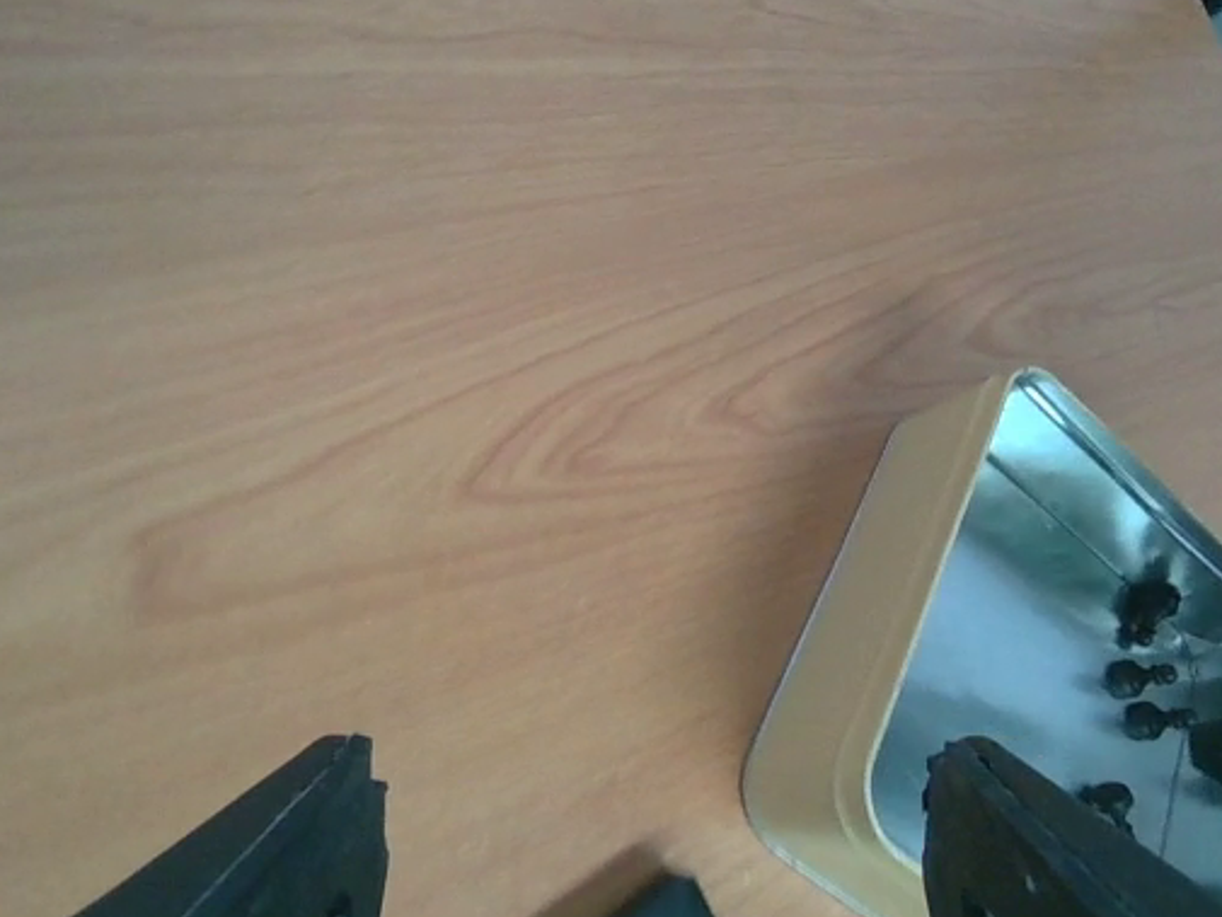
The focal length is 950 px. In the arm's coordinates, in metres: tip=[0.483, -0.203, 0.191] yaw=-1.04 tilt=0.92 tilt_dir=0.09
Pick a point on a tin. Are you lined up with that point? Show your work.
Tin: at (845, 717)
Where the gripper would land if lowered vertically: (325, 810)
Gap right in the image: about 0.134 m
Gap up in the image: about 0.026 m
Image right, in the arm's axes = (cos(yaw), sin(yaw)) = (cos(-1.04), sin(-1.04)) = (0.506, -0.862)
Image up, in the arm's axes = (-sin(yaw), cos(yaw)) = (0.862, 0.506)
Move = gap right * image right + gap up * image up = 0.134 * (0.506, -0.862) + 0.026 * (0.862, 0.506) = (0.090, -0.102) m
Goal = tip + move = (0.483, -0.203) + (0.090, -0.102) = (0.573, -0.305) m
Distance to move = sqrt(0.090^2 + (-0.102)^2) = 0.136 m
Lined up (within 0.02 m)? 0.136 >= 0.02, so no
